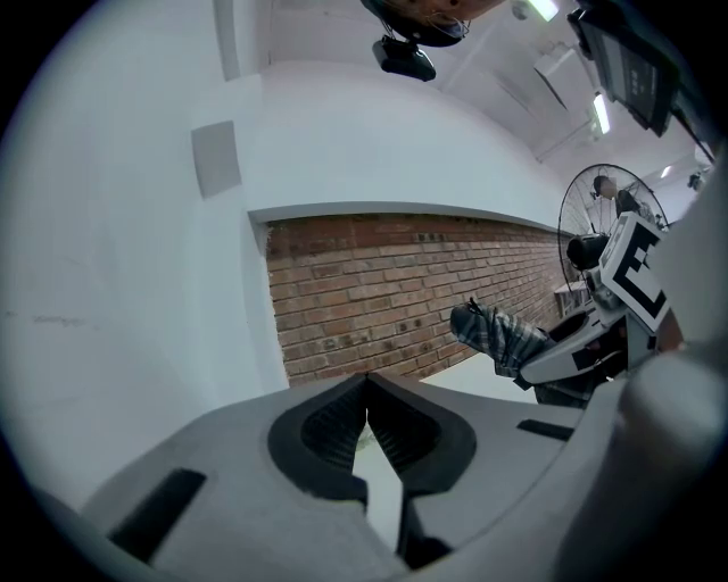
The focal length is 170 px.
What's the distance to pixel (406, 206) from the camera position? 27.8 in
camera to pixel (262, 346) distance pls 18.3 in
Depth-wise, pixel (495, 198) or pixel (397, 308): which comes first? Pixel (397, 308)
